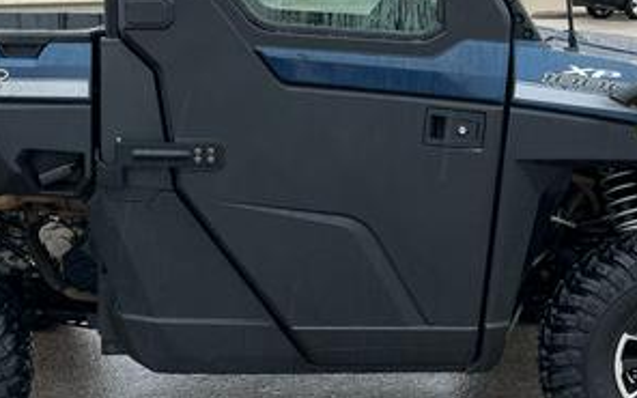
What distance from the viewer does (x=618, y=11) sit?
27224 millimetres

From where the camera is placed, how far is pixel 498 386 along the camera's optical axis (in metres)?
4.48

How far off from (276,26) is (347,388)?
1.73 m

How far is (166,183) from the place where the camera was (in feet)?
11.1

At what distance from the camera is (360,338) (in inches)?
137

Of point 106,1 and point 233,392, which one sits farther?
point 233,392

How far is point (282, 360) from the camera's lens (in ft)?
11.6

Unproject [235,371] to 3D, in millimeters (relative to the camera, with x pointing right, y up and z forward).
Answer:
(-261, -538, 3560)

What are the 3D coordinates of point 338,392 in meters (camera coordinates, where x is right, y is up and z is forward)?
(0.08, -0.75, 4.43)

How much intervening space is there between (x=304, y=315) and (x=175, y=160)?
0.62m

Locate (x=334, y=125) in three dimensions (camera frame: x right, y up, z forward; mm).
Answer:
(48, 220, 3335)

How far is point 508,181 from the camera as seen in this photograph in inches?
134

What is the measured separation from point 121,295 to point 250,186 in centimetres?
54

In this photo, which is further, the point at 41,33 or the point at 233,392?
the point at 233,392

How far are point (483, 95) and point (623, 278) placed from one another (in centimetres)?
73

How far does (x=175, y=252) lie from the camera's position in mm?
3425

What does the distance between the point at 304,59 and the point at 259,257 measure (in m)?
0.62

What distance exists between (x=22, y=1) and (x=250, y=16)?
27720 millimetres

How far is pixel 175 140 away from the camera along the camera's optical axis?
334 centimetres

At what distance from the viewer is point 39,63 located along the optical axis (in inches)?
133

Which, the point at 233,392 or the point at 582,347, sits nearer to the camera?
the point at 582,347
